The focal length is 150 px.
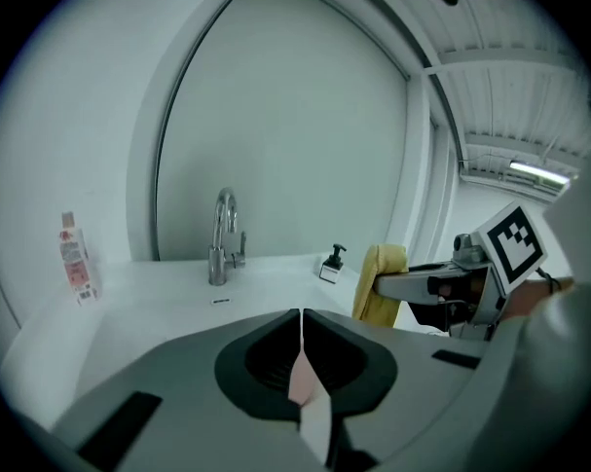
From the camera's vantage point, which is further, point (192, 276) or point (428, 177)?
point (428, 177)

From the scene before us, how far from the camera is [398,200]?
115.5 centimetres

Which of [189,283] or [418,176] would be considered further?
[418,176]

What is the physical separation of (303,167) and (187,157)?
0.48 m

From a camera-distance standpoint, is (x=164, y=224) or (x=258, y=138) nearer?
(x=164, y=224)

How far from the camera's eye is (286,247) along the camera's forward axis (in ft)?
2.39

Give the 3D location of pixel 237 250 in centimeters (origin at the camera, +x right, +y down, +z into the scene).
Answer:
(-24.9, 6.2, 60.4)

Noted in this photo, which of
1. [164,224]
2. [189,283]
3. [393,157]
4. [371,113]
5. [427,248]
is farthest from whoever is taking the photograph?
[427,248]

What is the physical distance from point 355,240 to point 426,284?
36.68 inches

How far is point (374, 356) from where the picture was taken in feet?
0.15

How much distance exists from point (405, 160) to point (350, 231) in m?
0.93

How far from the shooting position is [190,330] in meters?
0.30

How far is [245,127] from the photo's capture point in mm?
477

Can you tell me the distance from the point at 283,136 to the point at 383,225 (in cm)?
104.7

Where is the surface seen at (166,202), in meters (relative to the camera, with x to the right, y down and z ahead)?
(-0.459, -0.118, 0.426)

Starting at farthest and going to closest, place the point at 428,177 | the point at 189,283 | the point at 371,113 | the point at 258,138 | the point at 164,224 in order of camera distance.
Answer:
the point at 428,177
the point at 371,113
the point at 258,138
the point at 164,224
the point at 189,283

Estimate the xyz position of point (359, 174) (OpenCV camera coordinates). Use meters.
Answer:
(0.401, -0.386, 0.839)

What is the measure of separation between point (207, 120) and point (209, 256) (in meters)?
0.48

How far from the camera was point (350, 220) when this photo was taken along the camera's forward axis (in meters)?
0.91

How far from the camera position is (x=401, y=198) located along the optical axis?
113.2 cm

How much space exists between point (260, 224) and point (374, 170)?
85.5 cm

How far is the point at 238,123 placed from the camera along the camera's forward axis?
45.9cm

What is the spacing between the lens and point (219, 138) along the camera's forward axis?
1.474 feet
